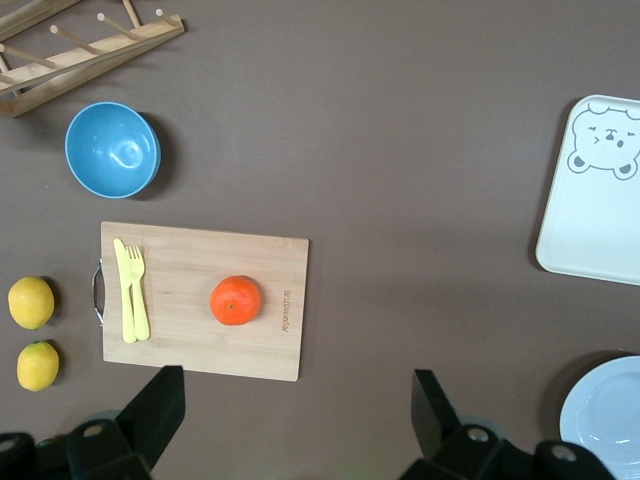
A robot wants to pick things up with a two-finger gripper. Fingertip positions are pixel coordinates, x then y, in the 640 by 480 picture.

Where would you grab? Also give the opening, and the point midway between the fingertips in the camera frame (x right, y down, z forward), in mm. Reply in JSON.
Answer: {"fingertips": [[214, 281], [259, 319]], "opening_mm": 90, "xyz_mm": [-132, 86, 594]}

